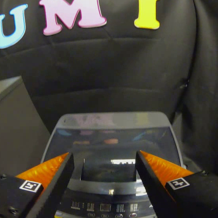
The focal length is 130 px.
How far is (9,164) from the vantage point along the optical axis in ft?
0.67

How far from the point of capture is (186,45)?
61.7cm

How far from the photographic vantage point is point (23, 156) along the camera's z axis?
0.859 ft

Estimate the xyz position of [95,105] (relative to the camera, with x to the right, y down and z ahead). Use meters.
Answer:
(-0.095, -0.030, 0.915)

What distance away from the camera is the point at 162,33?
1.903ft

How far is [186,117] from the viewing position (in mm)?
826

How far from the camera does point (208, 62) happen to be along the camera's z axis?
0.54 meters

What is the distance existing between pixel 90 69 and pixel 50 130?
758 mm

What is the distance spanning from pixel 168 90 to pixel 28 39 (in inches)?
41.04

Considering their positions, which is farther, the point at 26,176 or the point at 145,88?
the point at 145,88

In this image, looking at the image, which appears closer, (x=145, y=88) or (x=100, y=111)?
(x=145, y=88)

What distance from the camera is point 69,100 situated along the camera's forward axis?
2.856 ft

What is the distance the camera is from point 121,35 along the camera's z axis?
0.59 meters

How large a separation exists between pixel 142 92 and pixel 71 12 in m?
0.76

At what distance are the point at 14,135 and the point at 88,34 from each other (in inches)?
26.03

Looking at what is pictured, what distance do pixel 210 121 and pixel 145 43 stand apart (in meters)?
0.67

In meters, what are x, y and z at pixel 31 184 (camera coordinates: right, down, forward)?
(-0.057, 0.067, 0.064)

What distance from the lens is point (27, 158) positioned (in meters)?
0.28

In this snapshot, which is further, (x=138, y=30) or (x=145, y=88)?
(x=145, y=88)

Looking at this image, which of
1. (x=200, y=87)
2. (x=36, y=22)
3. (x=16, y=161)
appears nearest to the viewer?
(x=16, y=161)

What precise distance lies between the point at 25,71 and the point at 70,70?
331 millimetres

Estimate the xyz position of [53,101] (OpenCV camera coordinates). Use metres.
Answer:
(-0.404, -0.063, 0.865)

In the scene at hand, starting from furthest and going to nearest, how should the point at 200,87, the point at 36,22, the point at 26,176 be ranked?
the point at 200,87, the point at 36,22, the point at 26,176
